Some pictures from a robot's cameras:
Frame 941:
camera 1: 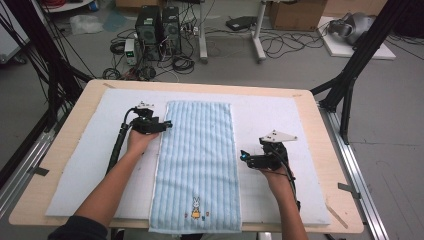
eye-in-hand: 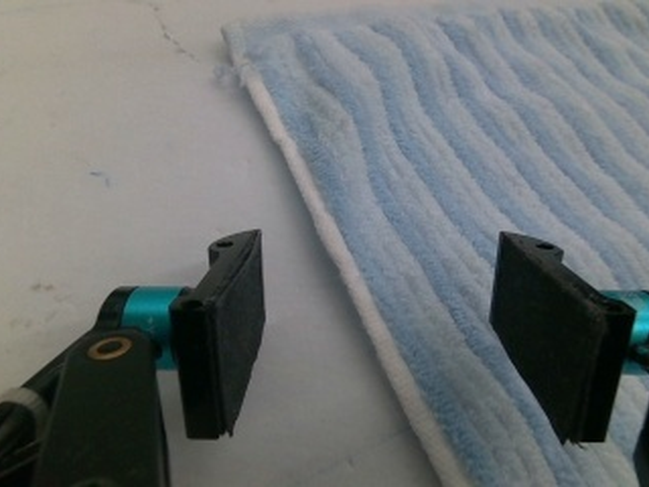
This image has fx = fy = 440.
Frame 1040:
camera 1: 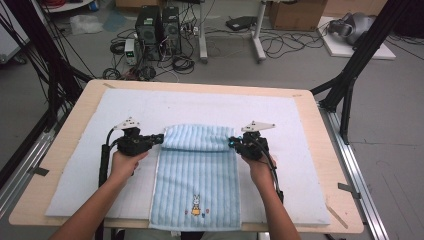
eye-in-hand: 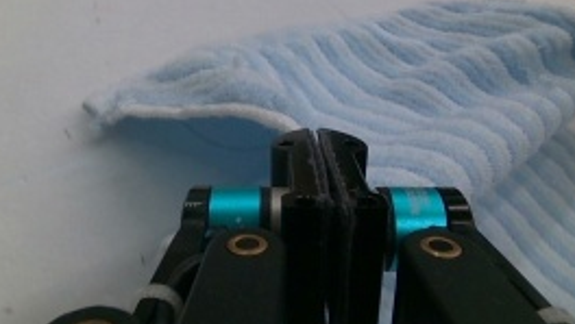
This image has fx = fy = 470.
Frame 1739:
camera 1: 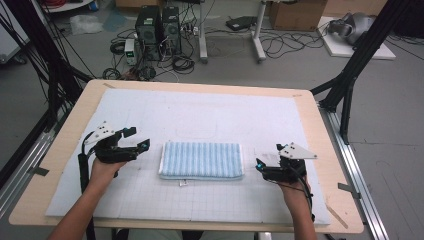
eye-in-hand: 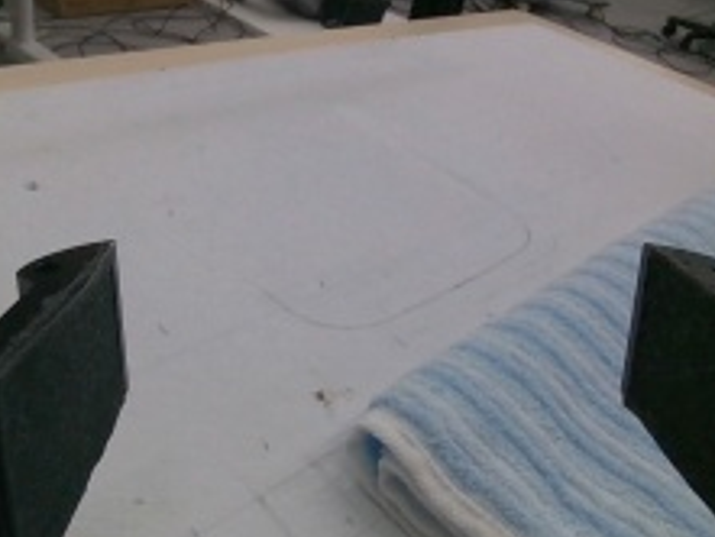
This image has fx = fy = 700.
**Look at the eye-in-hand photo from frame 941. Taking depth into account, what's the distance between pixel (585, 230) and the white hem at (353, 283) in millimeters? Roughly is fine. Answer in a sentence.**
I'd say 87 mm.

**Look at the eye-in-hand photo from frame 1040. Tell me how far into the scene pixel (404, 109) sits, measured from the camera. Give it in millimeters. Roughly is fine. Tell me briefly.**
Looks like 202 mm.

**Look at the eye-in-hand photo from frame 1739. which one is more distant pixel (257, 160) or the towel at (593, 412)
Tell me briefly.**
Looks like pixel (257, 160).

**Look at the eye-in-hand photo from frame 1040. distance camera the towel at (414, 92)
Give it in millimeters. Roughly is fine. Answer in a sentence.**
I'd say 206 mm.

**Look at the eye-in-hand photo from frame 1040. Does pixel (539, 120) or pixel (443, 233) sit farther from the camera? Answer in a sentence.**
The farther one is pixel (539, 120).

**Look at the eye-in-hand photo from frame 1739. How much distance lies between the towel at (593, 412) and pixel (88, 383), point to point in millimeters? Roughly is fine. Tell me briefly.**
~194 mm

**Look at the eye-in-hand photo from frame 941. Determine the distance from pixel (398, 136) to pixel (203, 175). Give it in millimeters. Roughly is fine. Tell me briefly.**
~69 mm

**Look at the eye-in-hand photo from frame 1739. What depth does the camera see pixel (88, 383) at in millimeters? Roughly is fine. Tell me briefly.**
About 83 mm from the camera.

